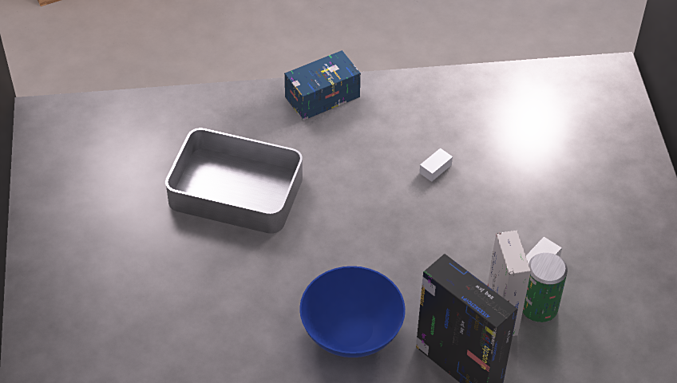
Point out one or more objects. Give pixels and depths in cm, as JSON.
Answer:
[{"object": "can", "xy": [544, 286], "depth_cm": 226.0}, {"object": "block", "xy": [436, 164], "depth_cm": 254.1}]

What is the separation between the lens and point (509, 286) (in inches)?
86.82

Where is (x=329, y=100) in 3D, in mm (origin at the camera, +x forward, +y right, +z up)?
(2638, -18, 178)

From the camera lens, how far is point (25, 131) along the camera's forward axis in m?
2.617

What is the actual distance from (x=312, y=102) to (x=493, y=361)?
70.4 centimetres

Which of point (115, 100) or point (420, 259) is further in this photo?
point (115, 100)

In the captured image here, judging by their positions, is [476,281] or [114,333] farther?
[114,333]

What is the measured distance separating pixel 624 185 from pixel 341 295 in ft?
1.964

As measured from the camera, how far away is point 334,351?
87.82 inches

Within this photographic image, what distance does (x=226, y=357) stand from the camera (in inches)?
90.31

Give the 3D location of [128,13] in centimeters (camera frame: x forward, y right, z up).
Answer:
(373.8, -58.0, 49.1)

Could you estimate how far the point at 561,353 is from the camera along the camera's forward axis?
7.564 feet

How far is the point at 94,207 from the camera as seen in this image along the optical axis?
8.196ft

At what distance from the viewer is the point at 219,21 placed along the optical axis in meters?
3.724

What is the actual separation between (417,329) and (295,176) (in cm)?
39.5

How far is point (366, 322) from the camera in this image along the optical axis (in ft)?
7.668

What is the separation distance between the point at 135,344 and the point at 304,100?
595 mm
